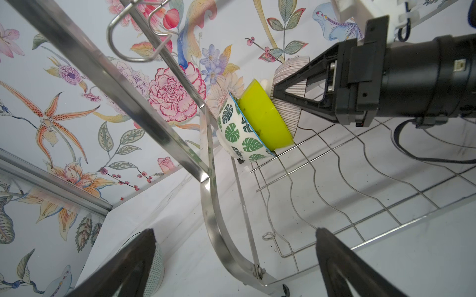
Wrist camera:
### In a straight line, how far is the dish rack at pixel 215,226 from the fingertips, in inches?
It measures 1.8 inches.

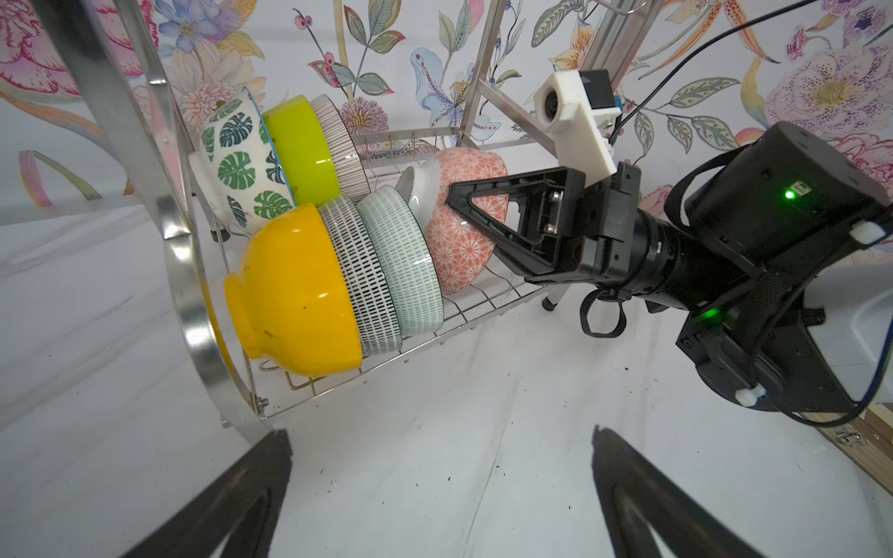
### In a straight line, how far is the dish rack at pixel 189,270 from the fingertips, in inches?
It measures 5.4 inches.

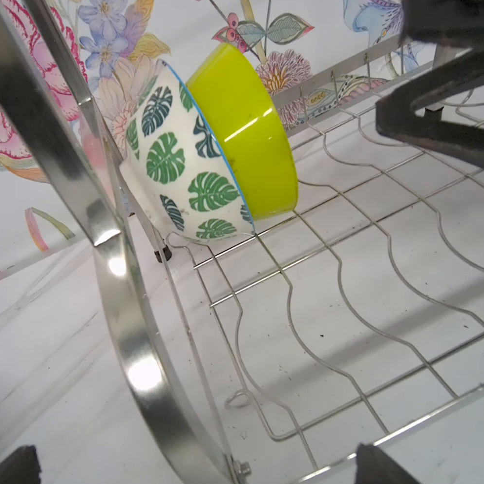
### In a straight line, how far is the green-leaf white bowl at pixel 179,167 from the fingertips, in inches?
It measures 5.5 inches.

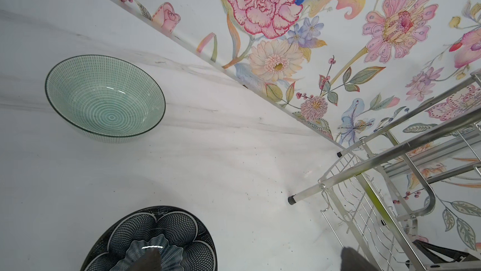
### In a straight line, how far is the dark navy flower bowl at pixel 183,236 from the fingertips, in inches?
It measures 6.0 inches.

